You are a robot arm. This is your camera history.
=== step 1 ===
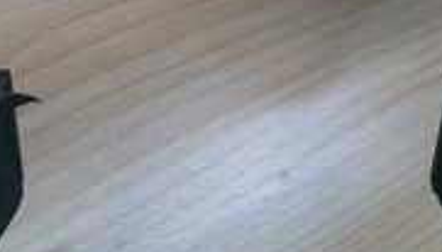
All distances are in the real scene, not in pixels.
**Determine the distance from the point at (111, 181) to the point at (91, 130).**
17 mm

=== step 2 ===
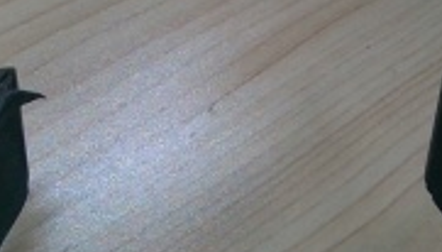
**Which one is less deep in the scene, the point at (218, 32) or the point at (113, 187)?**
The point at (113, 187)

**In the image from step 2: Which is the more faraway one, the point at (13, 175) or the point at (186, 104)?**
The point at (186, 104)

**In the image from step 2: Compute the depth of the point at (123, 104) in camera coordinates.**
130 mm

